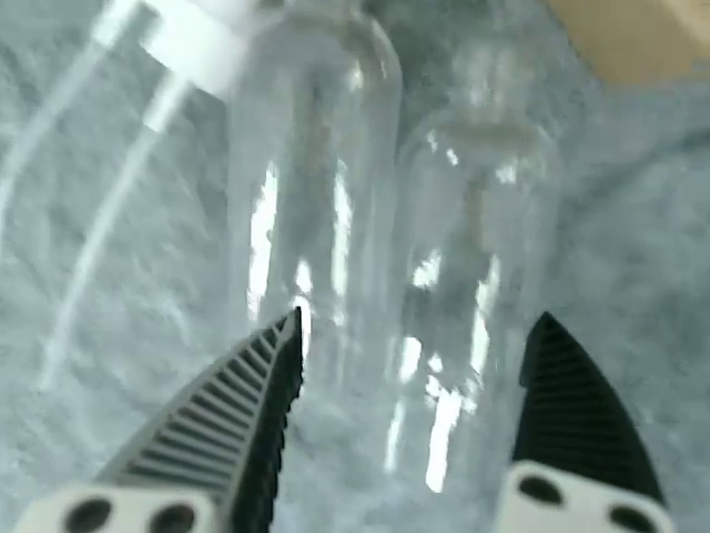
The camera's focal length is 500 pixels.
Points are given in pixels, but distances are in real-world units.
**How far off is point x=120, y=278 from point x=565, y=474?**
13.5 centimeters

**Between point x=195, y=72 and point x=120, y=278, how much farther out is the latter?**
2.1 centimeters

**Estimate the distance that separates point x=355, y=168 and point x=690, y=389.**
12.0 centimeters

**how far away is point x=690, y=389 from the camera in this shot**
15.1 centimeters

**i need the depth for point x=565, y=474**
7.8 centimeters

**Work out how far point x=355, y=168 is from the camera's viewpoint.**
14.1 centimeters

